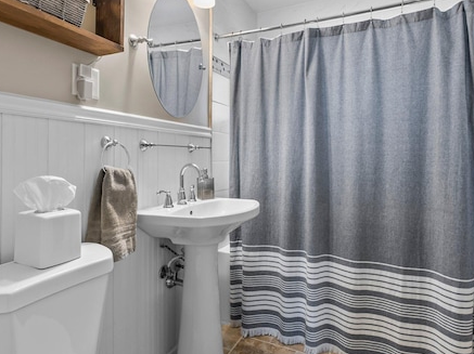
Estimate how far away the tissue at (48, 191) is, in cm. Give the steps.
Edge pixels: (15, 195), (76, 187)
Physical span ≈ 16.8 cm
Apparent span = √((76 - 15)² + (195 - 187)²) = 62 px
Focal length ≈ 330 px
Distance from the camera = focal length × physical span / apparent span = 330 × 16.8 / 62 = 89.4 cm
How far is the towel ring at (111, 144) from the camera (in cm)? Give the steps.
Edge pixels: (104, 136), (104, 164)
Physical span ≈ 11.4 cm
Apparent span = 164 - 136 = 28 px
Distance from the camera = focal length × physical span / apparent span = 330 × 11.4 / 28 = 134.4 cm
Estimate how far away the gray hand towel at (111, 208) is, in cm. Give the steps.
Edge pixels: (120, 167), (115, 261)
Physical span ≈ 35.8 cm
Apparent span = √((120 - 115)² + (261 - 167)²) = 94 px
Distance from the camera = focal length × physical span / apparent span = 330 × 35.8 / 94 = 125.7 cm
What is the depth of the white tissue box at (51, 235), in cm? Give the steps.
Edge pixels: (13, 238), (81, 238)
Physical span ≈ 18.1 cm
Apparent span = 81 - 13 = 68 px
Distance from the camera = focal length × physical span / apparent span = 330 × 18.1 / 68 = 87.8 cm
